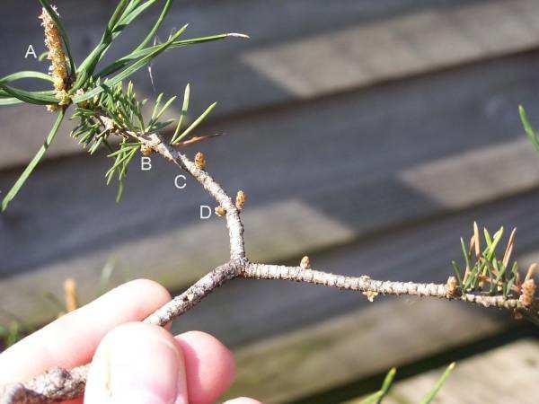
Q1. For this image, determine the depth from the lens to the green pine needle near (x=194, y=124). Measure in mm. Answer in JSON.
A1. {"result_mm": 218}

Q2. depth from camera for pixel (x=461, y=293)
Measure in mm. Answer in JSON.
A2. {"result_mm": 186}

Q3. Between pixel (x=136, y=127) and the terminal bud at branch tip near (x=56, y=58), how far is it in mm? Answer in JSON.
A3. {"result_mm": 28}

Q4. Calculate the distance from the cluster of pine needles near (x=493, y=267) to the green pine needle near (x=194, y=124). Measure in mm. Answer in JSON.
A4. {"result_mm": 74}

